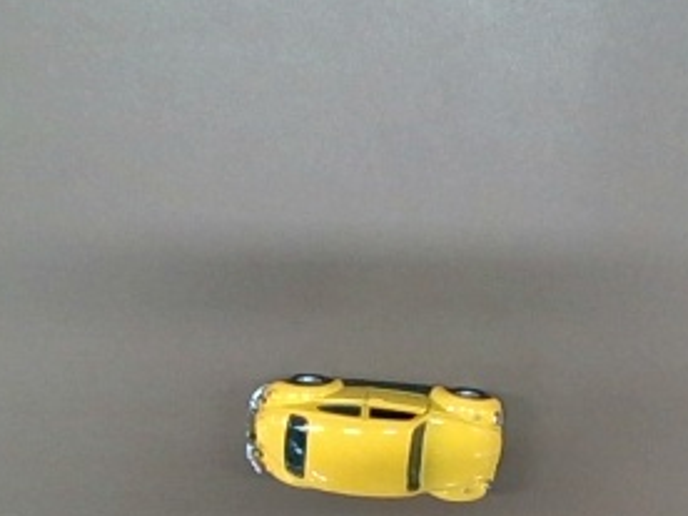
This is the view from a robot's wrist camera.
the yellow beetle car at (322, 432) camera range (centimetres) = 39
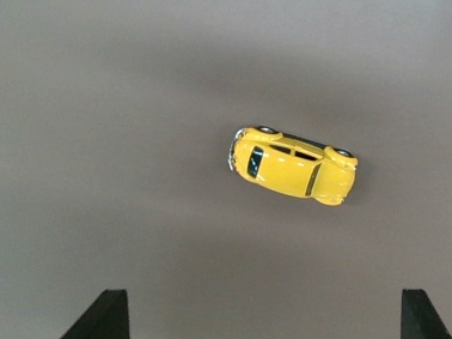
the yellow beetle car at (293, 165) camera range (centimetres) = 37
